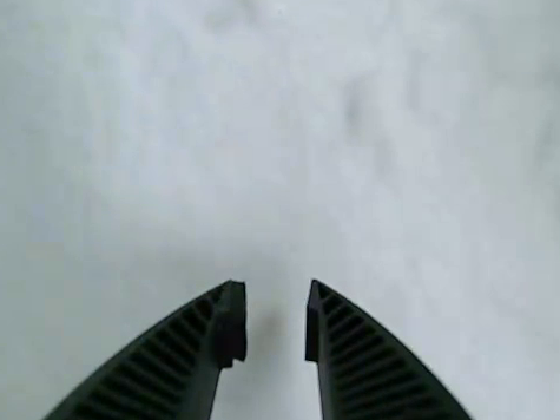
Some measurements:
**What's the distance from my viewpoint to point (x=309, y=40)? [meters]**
0.154

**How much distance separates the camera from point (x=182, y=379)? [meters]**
0.098

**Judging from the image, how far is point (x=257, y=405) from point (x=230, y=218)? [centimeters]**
5.4

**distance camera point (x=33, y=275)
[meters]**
0.159

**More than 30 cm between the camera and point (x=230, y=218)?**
No.

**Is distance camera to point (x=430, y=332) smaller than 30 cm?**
Yes.

